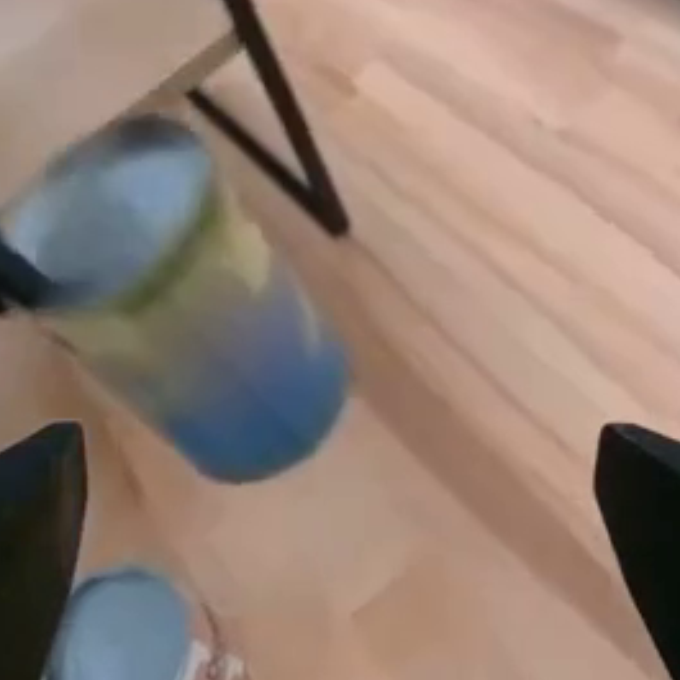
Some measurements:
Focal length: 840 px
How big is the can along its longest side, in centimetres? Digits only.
11.6
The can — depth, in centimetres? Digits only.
21.5
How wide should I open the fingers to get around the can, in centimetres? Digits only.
5.9
